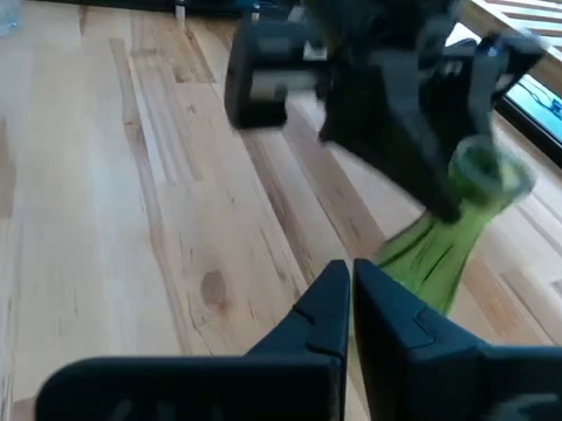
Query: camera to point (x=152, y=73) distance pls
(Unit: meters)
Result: 0.429
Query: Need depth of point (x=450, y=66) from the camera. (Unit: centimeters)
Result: 18.9
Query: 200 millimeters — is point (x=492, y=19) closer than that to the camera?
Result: No
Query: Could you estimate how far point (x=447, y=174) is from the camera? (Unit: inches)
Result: 6.4
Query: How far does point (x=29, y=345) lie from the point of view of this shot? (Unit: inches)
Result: 8.7
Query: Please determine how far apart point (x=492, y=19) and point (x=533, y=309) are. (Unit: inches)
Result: 9.3
